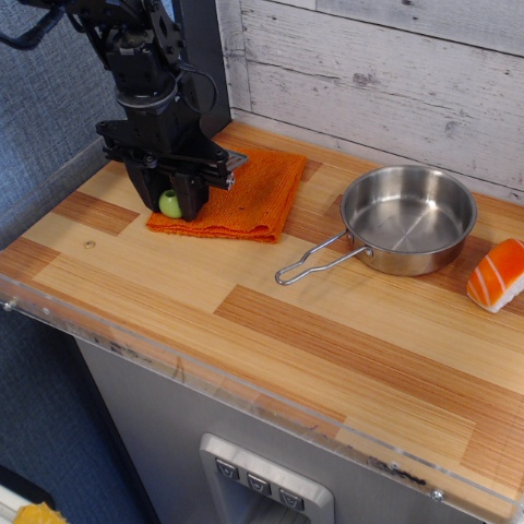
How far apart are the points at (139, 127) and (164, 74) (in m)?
0.043
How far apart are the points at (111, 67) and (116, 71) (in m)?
0.003
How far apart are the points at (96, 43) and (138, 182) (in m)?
0.117
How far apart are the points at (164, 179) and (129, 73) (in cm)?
11.9
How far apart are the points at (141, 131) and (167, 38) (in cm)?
7.2
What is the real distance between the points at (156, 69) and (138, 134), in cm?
6.0
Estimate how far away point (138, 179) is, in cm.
48.6
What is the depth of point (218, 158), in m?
0.456
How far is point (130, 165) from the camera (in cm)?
47.6
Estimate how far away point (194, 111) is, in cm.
47.3
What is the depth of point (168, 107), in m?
0.438
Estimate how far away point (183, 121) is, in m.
0.462
